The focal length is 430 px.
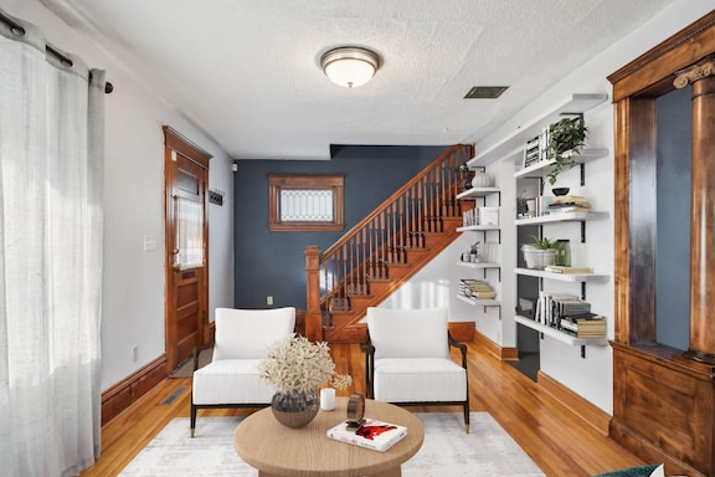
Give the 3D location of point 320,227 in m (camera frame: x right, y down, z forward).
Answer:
(-0.63, -0.18, 7.32)

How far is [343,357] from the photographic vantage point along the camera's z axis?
510 cm

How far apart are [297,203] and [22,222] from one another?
17.4ft

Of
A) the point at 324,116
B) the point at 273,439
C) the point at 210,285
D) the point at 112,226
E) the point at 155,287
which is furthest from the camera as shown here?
the point at 210,285

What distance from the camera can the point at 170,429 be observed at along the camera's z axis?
3.14 m

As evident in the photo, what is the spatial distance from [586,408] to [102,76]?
4272mm

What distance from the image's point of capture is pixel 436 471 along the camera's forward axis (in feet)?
8.37

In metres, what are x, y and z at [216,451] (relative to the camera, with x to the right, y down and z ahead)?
(-0.93, 1.41, 2.80)

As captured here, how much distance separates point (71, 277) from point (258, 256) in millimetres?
4807

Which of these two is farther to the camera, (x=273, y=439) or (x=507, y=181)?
(x=507, y=181)

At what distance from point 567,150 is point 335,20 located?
1.94m

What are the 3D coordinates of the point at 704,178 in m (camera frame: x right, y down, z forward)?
(1.93, -0.33, 2.39)

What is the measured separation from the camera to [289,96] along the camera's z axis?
4.16 metres

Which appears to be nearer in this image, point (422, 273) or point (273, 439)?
point (273, 439)

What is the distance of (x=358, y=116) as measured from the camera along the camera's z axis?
16.0 ft

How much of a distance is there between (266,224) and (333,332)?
2499 millimetres

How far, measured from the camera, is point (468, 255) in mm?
5729

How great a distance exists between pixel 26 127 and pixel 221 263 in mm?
4528

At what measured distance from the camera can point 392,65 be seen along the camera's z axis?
11.3 feet

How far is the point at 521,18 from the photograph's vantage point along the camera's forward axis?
2742 mm

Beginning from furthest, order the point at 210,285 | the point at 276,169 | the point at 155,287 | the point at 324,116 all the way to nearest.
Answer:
the point at 276,169
the point at 210,285
the point at 324,116
the point at 155,287

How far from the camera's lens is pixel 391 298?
6019 mm
